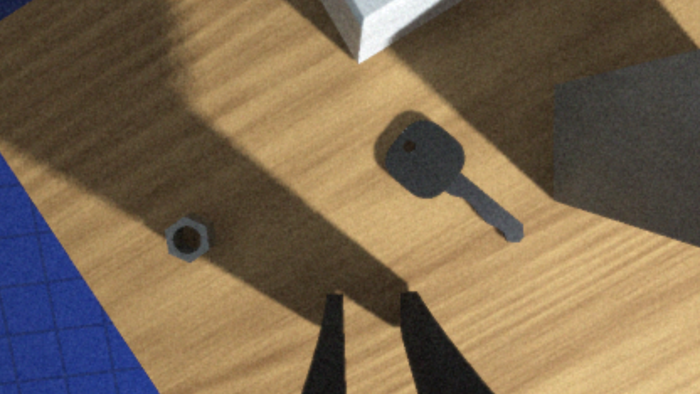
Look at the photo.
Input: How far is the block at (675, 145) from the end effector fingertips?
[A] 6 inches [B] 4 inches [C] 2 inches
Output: B
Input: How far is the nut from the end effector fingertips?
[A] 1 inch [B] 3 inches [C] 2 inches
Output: B
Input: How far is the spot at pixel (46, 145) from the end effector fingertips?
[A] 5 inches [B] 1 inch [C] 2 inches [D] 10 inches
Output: A
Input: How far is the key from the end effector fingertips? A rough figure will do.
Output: 2 inches
